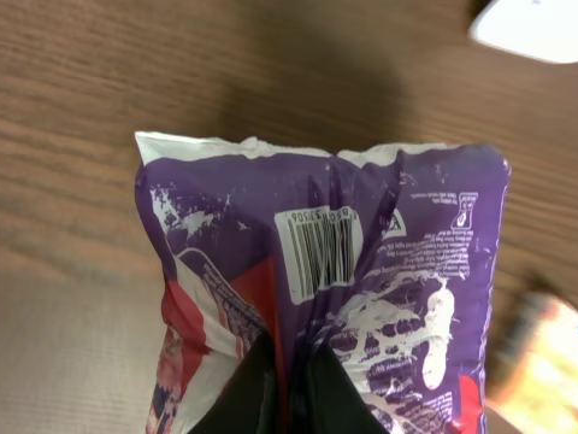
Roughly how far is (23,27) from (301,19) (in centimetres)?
14.3

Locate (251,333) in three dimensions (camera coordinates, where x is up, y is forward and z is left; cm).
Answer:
(-2.7, 9.1, 0.9)

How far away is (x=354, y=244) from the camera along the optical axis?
0.098 metres

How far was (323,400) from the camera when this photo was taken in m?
0.063

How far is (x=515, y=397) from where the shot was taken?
21.6 centimetres

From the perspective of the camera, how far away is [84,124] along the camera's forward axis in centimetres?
19.2

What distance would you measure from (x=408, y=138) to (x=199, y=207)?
173mm

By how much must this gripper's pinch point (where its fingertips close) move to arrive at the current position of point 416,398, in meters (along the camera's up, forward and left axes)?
(-0.015, 0.009, -0.036)

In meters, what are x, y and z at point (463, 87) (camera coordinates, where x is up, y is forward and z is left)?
(0.081, 0.244, -0.109)

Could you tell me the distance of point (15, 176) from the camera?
0.601ft

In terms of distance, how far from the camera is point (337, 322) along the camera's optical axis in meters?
0.091

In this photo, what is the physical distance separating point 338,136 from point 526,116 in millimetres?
132

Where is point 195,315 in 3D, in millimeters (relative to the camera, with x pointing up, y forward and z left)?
(-25, 100, 24)

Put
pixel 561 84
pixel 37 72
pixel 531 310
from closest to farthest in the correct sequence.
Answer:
pixel 37 72 < pixel 531 310 < pixel 561 84

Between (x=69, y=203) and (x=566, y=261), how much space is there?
0.297 meters

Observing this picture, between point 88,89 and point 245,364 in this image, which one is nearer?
point 245,364

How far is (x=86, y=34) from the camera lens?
0.639 ft

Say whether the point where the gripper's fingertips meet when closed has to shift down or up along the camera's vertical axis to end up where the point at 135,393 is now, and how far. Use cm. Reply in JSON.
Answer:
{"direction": "down", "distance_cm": 5.2}

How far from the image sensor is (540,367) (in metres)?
0.220

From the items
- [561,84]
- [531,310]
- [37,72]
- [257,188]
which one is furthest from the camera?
[561,84]

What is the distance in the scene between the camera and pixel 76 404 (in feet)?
0.600

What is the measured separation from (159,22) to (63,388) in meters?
0.189

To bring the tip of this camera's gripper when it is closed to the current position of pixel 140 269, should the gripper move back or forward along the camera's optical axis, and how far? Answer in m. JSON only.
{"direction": "forward", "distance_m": 0.098}

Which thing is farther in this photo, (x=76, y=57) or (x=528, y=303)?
(x=528, y=303)

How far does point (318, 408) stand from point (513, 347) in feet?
0.723

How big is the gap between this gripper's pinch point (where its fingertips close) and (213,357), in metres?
0.019

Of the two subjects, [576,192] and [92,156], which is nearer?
[92,156]
